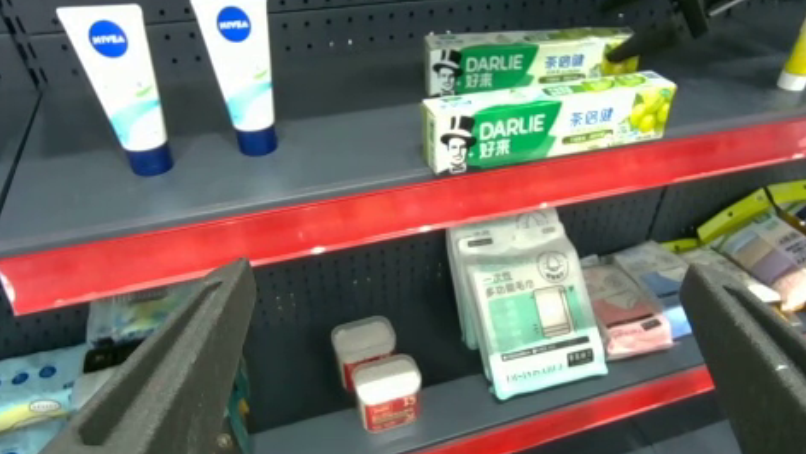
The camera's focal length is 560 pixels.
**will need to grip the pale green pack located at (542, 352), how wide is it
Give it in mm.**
173

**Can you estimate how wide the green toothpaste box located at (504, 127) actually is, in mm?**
57

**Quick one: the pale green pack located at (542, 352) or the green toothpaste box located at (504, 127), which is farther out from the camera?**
pale green pack

